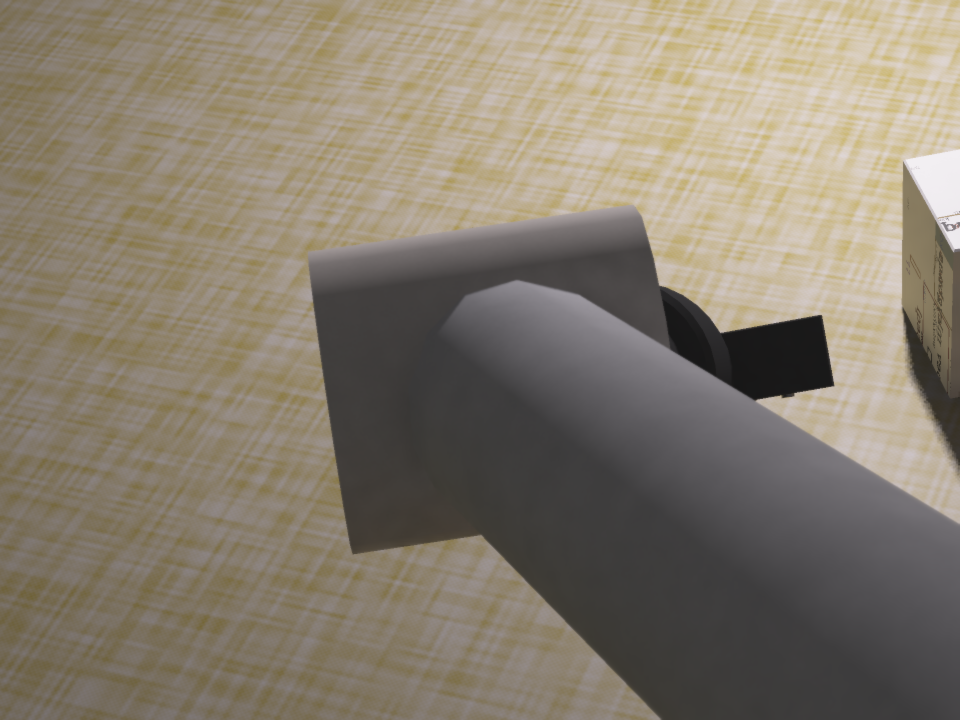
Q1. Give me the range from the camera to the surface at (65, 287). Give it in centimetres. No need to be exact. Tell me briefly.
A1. About 123 cm.

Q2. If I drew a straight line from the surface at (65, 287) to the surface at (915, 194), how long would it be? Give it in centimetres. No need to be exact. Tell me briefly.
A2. Around 38 cm.

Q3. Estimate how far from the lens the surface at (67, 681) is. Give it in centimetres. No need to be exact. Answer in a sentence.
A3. It's 104 cm away.

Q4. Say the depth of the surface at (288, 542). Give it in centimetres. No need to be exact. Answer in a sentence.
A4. The surface at (288, 542) sits about 108 cm away.

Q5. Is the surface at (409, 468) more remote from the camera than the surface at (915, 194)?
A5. no

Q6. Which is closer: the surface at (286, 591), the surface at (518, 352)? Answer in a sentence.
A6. The nearer one is the surface at (518, 352).

